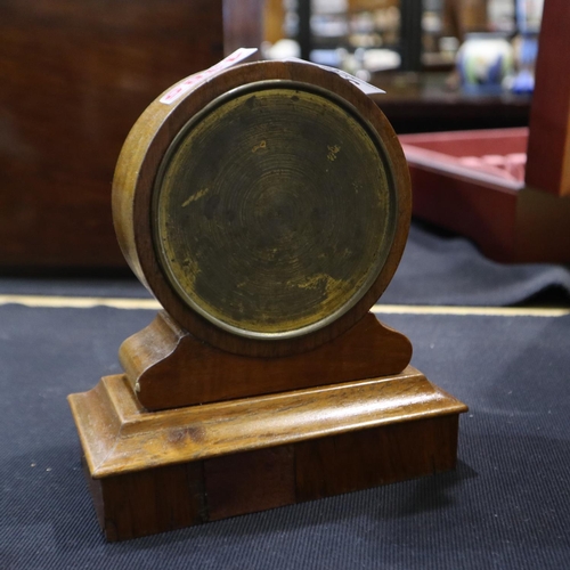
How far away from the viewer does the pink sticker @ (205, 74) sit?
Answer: 22.6 in.
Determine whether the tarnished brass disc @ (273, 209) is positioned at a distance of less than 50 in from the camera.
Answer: Yes.
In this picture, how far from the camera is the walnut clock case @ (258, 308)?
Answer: 23.3 in.
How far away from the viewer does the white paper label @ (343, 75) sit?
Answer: 22.9 in.
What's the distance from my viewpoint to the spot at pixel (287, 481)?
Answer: 23.3 in.
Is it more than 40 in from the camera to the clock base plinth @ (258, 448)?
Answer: No.
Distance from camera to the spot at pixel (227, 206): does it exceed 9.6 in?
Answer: Yes.
